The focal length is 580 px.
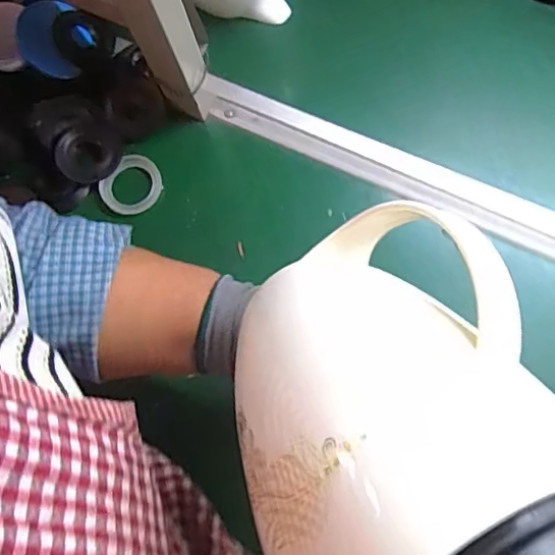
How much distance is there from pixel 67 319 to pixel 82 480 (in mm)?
136

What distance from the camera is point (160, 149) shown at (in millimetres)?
558

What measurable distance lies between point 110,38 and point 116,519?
0.46m

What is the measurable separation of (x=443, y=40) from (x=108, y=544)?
1.773ft

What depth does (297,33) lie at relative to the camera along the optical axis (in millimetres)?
587

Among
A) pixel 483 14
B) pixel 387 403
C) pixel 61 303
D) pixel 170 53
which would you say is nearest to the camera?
pixel 387 403

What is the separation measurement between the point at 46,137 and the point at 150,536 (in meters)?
0.38

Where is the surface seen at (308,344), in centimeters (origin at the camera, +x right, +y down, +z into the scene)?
(1.8, 3.4, 33.2)

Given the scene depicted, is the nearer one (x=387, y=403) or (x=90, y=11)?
(x=387, y=403)

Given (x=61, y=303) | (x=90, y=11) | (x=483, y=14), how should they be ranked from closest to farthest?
(x=61, y=303)
(x=90, y=11)
(x=483, y=14)

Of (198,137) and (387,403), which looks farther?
(198,137)

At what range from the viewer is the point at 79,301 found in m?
0.39

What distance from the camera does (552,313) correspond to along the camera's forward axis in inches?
20.21

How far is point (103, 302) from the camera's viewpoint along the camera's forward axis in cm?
38.7

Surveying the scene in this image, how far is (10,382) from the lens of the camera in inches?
10.18

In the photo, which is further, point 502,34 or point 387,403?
point 502,34

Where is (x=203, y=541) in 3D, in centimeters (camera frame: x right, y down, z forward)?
(-4.8, 16.9, 42.9)

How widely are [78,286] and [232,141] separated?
0.24m

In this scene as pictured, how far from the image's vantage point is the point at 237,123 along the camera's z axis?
1.844 feet

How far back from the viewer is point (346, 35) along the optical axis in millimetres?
590

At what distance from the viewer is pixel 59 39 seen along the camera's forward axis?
547 millimetres

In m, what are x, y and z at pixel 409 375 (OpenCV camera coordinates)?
(0.066, 0.045, 0.297)

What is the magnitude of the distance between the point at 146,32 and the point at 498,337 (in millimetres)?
362
